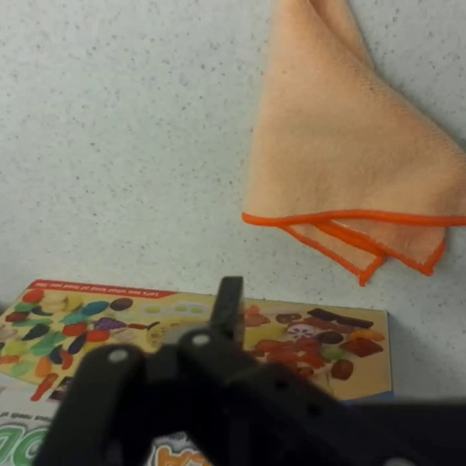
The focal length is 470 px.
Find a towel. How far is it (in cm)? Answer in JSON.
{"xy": [365, 180], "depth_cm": 27.5}
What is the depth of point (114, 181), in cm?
32.8
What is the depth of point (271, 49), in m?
0.263
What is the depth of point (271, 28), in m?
0.260
